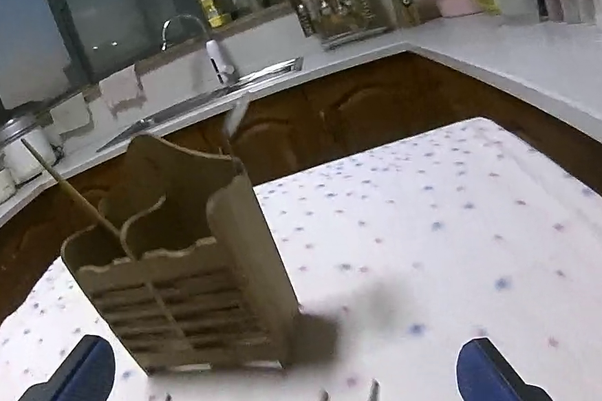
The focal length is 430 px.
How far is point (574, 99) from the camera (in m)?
0.398
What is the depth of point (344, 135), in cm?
134.1
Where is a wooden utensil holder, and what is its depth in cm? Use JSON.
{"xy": [206, 294], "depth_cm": 28.4}
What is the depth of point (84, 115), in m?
1.899
